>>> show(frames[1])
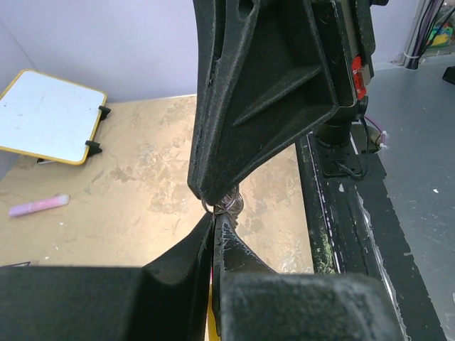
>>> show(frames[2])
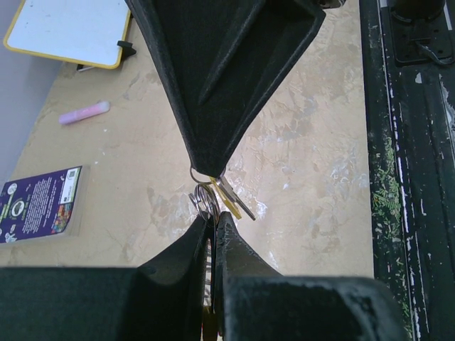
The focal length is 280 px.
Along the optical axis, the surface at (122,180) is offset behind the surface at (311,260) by 0.145 m.
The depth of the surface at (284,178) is 0.397 m.
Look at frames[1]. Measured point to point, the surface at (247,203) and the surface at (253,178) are 0.061 m apart.
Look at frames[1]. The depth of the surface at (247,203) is 0.519 m.
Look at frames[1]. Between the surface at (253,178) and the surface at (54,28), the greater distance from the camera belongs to the surface at (54,28).
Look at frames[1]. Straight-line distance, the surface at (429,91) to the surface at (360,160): 0.291 m.
